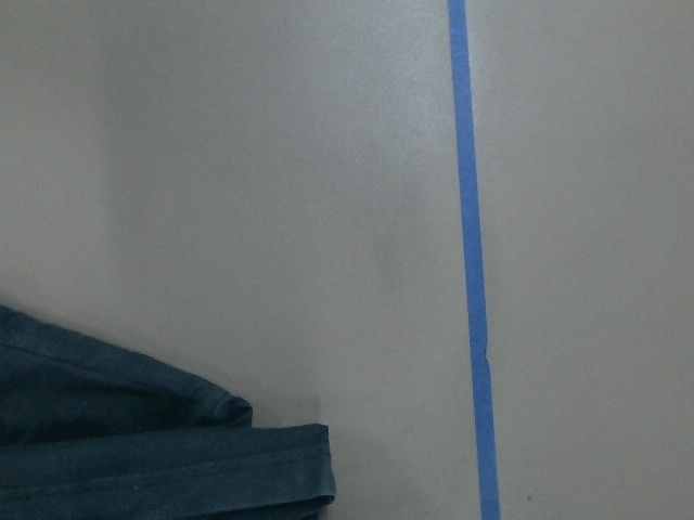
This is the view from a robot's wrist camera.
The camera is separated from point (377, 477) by 26.4 cm.
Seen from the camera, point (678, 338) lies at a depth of 27.2 cm.
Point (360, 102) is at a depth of 28.5 cm.
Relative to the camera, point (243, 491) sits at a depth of 24.5 cm.
